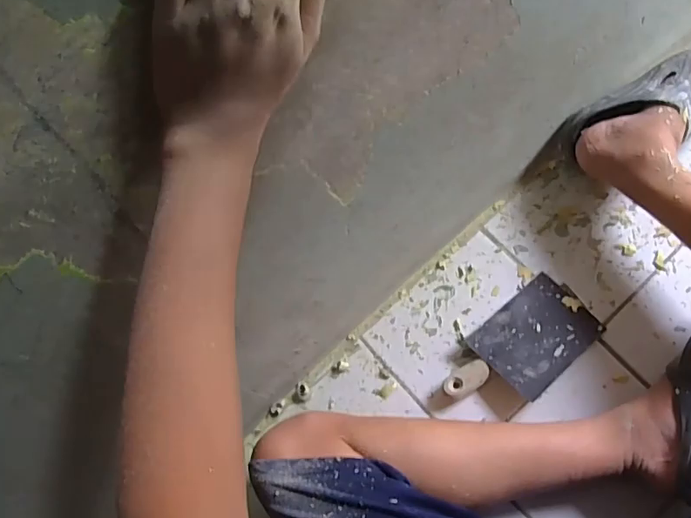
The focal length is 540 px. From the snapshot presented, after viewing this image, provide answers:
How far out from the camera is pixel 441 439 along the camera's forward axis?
52.6 centimetres

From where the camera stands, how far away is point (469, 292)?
0.669m

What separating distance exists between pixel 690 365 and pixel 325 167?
428 millimetres

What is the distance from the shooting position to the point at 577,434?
0.509 metres

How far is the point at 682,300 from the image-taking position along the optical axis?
1.877 ft

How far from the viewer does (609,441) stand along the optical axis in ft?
1.632

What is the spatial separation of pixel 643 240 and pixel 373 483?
455mm

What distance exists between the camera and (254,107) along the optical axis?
0.964ft

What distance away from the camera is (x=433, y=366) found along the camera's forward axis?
651mm

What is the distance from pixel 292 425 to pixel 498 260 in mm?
331

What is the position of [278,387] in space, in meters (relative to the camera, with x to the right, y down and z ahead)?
(-0.090, 0.160, 0.674)

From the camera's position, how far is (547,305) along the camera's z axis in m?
0.627

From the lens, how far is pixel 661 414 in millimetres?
484

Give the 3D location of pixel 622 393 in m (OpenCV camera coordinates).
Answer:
(0.320, 0.156, 0.553)

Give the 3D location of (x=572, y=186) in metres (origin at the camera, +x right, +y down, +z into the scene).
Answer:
(0.302, -0.103, 0.678)

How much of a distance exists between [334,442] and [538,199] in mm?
413
